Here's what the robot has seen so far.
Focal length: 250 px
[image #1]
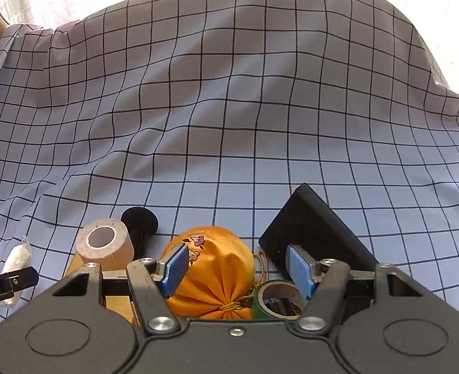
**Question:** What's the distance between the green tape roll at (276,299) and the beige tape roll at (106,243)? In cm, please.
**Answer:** About 14.7 cm.

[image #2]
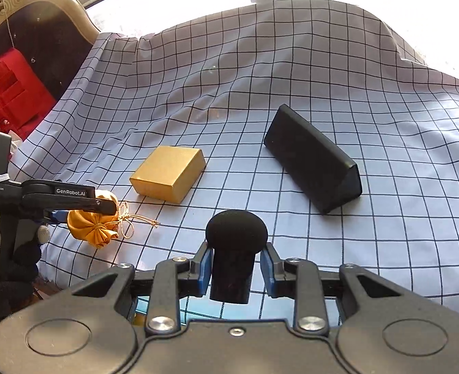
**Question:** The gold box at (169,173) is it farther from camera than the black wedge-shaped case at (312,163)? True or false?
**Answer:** True.

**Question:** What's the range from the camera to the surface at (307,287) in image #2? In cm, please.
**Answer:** About 7.4 cm.

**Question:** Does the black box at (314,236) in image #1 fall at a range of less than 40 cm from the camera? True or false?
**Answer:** True.

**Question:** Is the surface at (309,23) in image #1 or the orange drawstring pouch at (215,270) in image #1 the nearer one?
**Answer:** The orange drawstring pouch at (215,270) in image #1.

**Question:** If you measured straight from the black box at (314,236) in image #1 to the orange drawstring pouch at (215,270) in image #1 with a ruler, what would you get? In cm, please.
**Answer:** About 8.1 cm.

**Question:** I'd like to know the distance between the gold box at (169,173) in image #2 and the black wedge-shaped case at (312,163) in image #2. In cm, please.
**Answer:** About 20.0 cm.

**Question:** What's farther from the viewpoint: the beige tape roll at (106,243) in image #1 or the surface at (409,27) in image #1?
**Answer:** The surface at (409,27) in image #1.

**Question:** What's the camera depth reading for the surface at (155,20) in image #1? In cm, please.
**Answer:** About 30.7 cm.

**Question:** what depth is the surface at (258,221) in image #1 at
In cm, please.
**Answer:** About 26.2 cm.

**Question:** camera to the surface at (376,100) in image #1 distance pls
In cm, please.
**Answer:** About 31.9 cm.

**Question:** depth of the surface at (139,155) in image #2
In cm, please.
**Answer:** About 48.6 cm.

